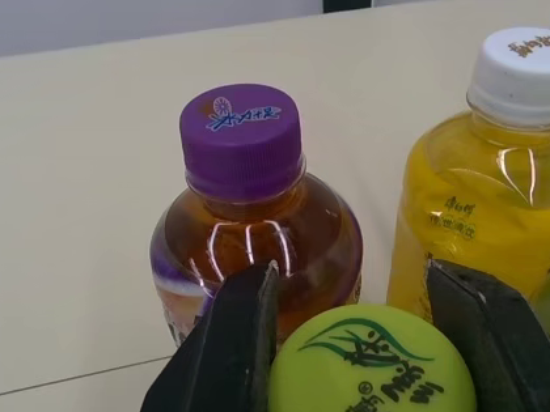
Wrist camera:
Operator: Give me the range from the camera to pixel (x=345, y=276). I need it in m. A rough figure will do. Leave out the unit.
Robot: 0.14
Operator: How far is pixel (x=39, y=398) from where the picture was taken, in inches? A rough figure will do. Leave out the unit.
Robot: 10
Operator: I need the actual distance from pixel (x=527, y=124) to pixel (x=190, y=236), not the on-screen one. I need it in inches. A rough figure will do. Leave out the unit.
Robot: 4
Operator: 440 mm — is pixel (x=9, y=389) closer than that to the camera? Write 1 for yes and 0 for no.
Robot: 1
